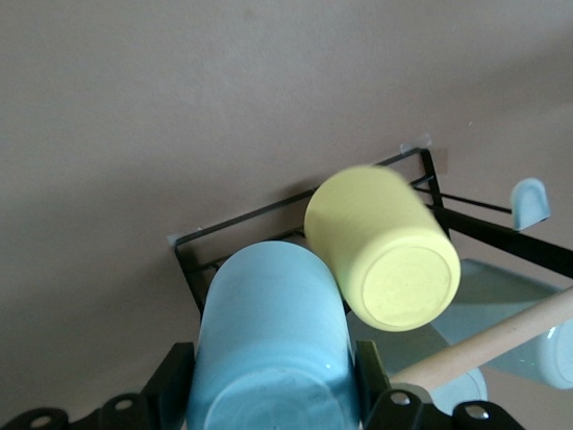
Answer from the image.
Where in the image do you see a light blue cup, and how far from the camera (in centimetres)? <271, 358>, 12 cm
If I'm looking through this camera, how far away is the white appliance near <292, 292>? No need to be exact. Not visible
What's the distance to the yellow cup from the camera position? No need to be exact. 19 cm
If I'm looking through this camera, how far away is the wooden rod? No need to be exact. 19 cm
